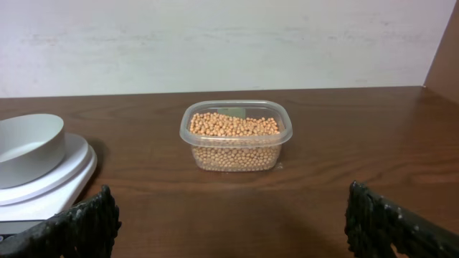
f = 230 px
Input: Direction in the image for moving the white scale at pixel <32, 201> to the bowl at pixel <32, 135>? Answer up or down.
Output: up
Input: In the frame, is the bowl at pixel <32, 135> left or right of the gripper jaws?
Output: left
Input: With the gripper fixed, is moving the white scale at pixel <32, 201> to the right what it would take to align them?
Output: yes
